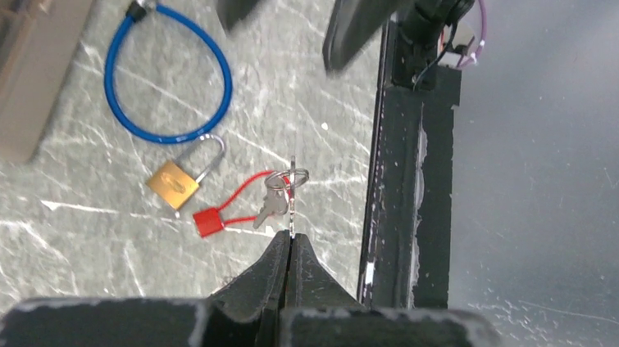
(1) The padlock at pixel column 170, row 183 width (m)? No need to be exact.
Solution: I'd put it at 0.05 m.
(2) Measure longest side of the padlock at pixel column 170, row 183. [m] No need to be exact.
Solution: I'd guess 0.12 m.
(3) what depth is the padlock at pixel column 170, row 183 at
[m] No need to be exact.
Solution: 0.47 m from the camera.
